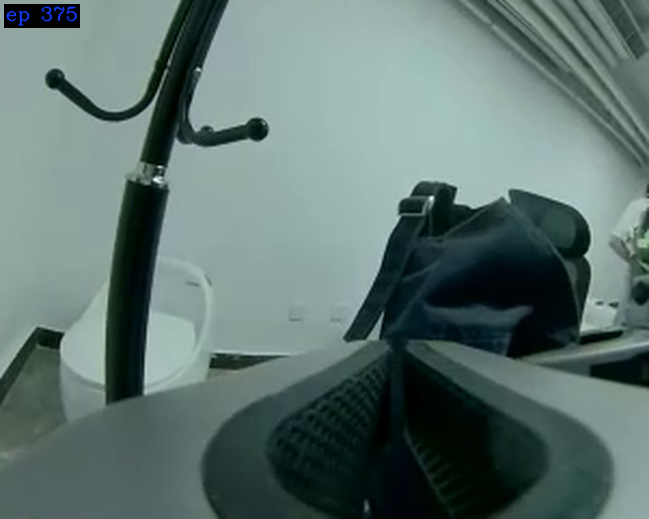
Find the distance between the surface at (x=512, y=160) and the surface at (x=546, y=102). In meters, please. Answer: 0.77m.
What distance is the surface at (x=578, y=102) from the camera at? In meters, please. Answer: 2.32m.
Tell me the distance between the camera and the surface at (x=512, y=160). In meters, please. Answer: 2.19m.
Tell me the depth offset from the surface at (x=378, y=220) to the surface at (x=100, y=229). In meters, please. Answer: -0.51m.
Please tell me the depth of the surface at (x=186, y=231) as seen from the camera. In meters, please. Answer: 1.52m.
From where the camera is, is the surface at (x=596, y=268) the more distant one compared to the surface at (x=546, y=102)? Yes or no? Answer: Yes.
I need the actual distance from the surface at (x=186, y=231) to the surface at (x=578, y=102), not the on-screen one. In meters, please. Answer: 3.51m.
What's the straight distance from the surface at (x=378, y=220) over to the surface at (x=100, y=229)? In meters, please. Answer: 1.41m.
